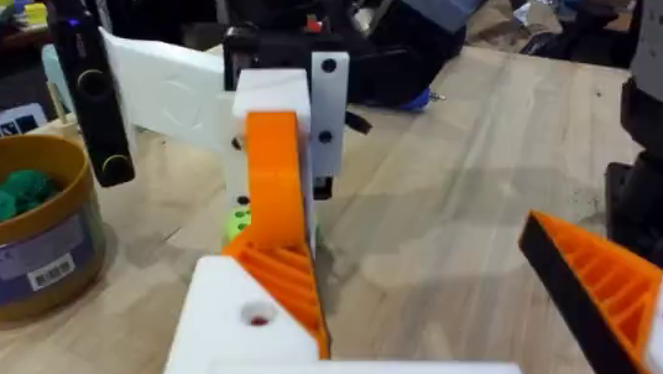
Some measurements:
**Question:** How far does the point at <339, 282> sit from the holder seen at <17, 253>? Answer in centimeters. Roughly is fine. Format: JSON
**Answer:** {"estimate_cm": 24}

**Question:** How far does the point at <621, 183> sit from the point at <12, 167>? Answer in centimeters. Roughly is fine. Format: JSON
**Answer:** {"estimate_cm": 61}

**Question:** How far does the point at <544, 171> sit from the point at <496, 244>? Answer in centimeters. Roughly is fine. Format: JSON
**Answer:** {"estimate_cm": 16}

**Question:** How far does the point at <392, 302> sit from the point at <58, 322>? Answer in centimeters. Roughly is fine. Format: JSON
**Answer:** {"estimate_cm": 27}

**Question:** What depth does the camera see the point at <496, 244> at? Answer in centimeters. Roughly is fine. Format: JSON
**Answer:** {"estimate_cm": 43}

